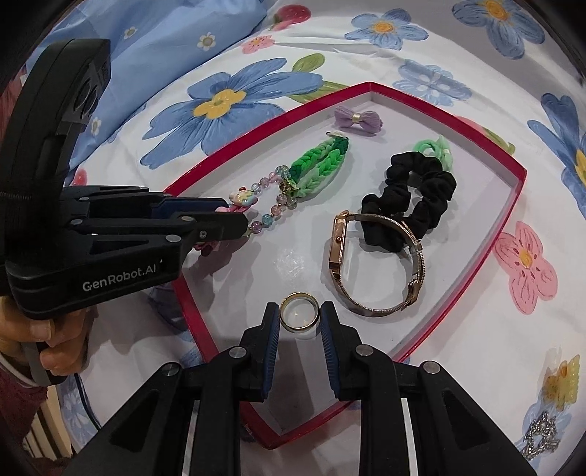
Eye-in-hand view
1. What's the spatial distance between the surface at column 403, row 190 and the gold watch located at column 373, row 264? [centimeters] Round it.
6
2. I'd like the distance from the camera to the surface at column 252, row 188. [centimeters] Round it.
18
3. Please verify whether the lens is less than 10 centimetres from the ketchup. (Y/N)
Ketchup not found
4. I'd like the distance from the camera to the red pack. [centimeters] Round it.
Can't see any red pack
